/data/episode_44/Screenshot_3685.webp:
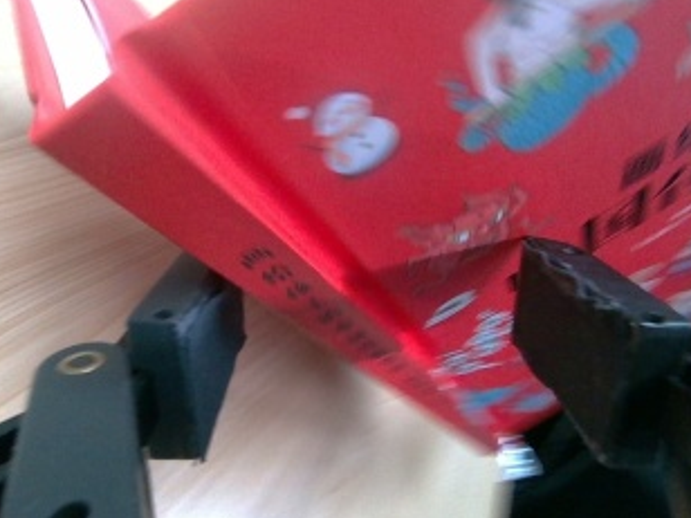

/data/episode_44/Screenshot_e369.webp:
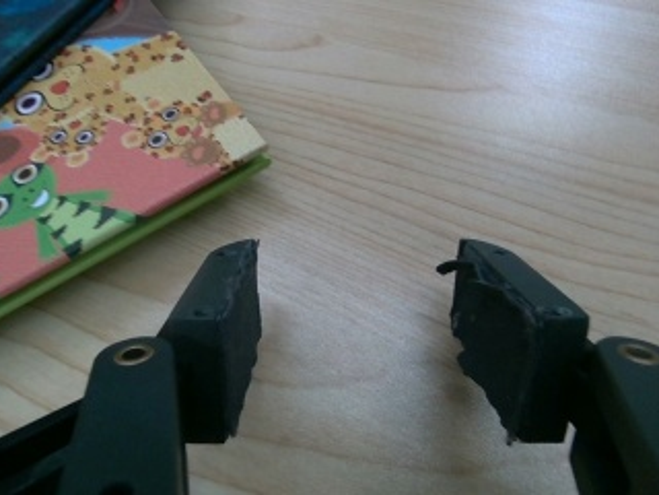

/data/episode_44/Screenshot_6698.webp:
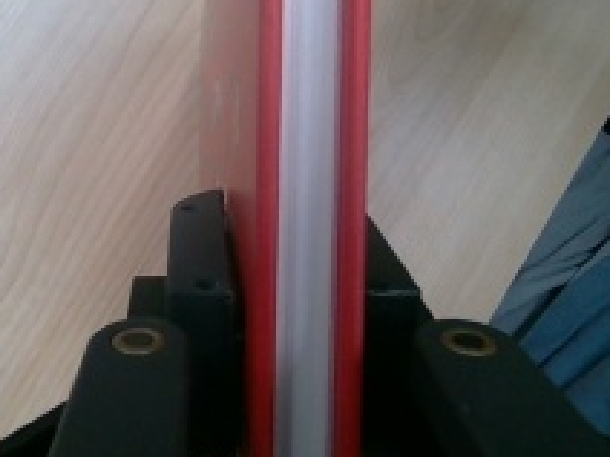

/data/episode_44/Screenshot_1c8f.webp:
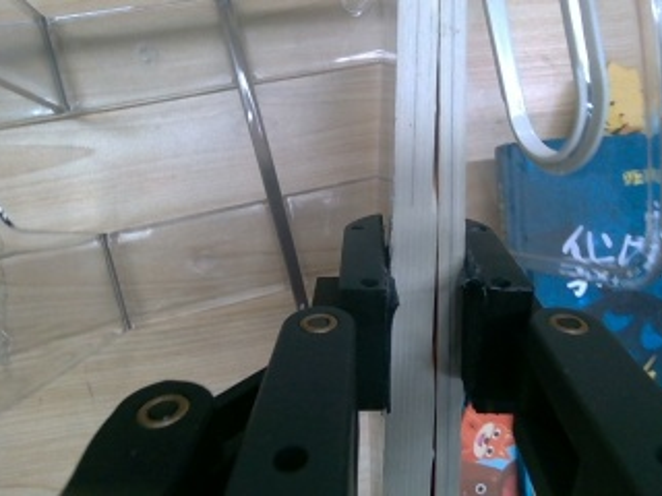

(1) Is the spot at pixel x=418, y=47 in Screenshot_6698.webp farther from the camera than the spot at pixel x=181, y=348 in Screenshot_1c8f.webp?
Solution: yep
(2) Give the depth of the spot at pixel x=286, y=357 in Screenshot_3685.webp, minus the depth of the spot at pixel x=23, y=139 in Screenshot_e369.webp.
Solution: 5.5 inches
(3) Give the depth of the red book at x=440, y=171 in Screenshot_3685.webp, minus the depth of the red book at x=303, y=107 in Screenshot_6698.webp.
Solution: 1.4 inches
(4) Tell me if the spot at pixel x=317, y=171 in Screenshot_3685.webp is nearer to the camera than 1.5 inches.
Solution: nope
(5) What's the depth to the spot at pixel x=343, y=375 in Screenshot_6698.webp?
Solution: 2.9 inches
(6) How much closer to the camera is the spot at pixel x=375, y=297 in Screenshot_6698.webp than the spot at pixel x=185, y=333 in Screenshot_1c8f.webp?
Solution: 5.6 inches
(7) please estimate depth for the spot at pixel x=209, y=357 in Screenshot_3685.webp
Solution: 3.2 inches
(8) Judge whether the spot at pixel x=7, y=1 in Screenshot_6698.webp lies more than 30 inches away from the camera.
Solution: nope
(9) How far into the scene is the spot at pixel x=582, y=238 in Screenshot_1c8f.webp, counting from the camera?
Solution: 8.4 inches
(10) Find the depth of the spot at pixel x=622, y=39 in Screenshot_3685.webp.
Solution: 3.2 inches
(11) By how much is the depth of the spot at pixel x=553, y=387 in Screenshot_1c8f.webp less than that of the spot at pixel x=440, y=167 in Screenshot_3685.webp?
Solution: 1.7 inches
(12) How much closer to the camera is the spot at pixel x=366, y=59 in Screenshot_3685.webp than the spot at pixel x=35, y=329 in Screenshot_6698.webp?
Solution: 8.5 inches
